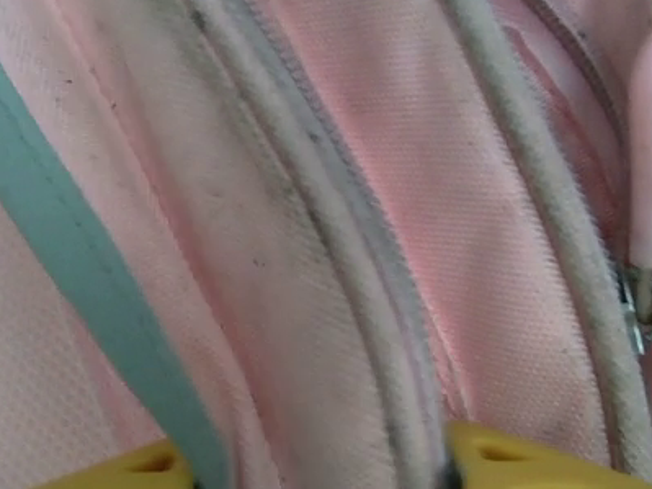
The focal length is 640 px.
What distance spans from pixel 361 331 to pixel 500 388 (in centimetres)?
2.6

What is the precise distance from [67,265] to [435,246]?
0.05 meters

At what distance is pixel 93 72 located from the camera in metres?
0.08

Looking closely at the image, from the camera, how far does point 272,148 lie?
0.07 metres

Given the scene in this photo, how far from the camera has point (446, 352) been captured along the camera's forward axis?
88 millimetres

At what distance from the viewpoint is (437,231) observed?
0.284ft

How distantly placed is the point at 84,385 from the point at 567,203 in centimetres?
7.6

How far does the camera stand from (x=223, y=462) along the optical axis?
0.07 metres

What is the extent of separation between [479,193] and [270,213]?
3.0cm

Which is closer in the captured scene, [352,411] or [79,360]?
[352,411]

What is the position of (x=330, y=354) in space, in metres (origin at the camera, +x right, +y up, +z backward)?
(0.001, -0.012, -0.072)

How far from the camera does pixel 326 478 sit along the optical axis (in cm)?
7.4

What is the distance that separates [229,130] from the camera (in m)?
0.07

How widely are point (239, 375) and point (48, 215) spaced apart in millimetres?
29

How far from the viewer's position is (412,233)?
88mm

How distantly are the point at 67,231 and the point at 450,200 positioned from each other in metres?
0.05

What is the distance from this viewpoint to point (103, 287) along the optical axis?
0.07 metres

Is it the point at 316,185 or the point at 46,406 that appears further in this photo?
the point at 46,406

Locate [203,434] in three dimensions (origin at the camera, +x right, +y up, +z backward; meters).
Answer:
(-0.014, -0.022, -0.073)

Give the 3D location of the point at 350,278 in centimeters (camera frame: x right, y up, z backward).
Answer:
(0.3, -0.4, -7.1)
